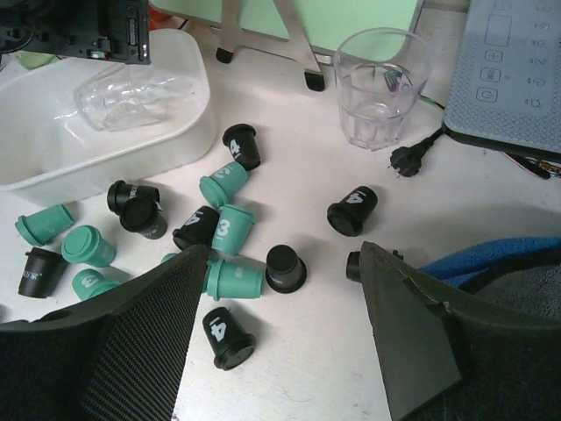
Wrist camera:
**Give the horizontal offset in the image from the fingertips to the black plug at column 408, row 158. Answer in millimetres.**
123 mm to the right

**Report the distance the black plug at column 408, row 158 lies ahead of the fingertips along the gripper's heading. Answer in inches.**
6.5 in

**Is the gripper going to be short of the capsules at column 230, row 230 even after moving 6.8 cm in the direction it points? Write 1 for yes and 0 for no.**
1

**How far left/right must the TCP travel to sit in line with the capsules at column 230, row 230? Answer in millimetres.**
42 mm to the left

